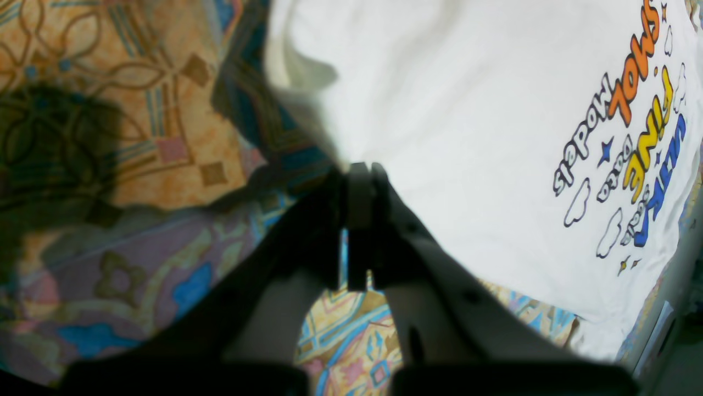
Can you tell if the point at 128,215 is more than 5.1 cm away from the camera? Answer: Yes.
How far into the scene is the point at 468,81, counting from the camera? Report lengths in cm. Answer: 14.7 cm from the camera.
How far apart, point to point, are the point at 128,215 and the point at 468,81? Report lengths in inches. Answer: Just about 6.0 in.
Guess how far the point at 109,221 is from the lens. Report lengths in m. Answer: I'd say 0.091 m.
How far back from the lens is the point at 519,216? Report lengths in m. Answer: I'd estimate 0.199 m.
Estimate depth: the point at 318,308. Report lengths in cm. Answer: About 14.2 cm.
